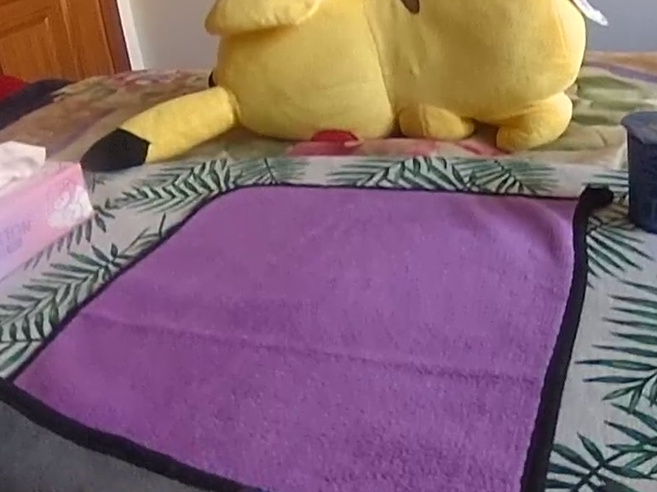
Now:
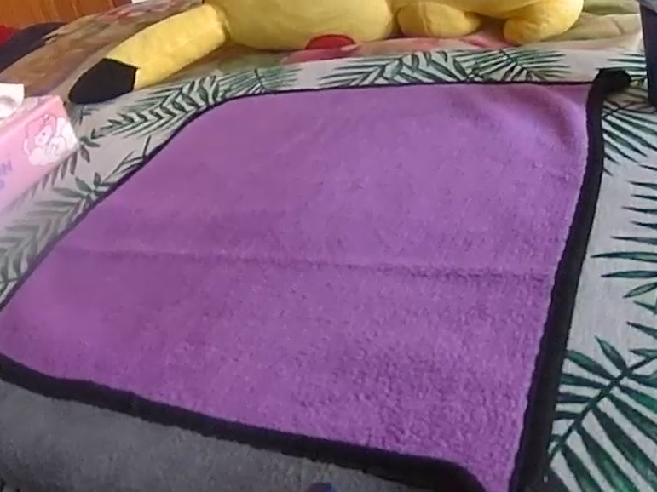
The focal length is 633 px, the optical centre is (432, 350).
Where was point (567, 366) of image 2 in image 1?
[554, 457]
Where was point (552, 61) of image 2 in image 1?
[543, 175]
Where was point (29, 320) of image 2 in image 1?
[58, 380]
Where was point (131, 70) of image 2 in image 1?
[144, 143]
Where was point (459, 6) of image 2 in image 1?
[457, 111]
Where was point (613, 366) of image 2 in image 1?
[592, 458]
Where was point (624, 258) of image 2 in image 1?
[603, 365]
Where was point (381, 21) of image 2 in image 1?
[383, 120]
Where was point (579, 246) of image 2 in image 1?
[564, 353]
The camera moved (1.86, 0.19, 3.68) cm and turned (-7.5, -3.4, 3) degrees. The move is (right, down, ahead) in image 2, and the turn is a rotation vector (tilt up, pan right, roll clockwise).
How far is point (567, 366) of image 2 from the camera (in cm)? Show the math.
Match in image 1: (554, 457)
Lens distortion: small
Without the rotation = (554, 457) rotated by (7.5, 3.4, -3) degrees = (595, 367)
Shift in x = 595 - 567 = 28 px
Pixels from centre = 595 - 432 = 163 px
Depth = (focal length × move right - pixels from centre × move ahead) / shift = (633 × 1.86 - 163 × 3.68) / 28 = (1177.38 - 599.84) / 28 = 577.54 / 28 = 20.6 cm
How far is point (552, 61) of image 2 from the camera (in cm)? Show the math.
Match in image 1: (543, 175)
Lens distortion: too large to triangulate
Depth ≈ 39.4 cm
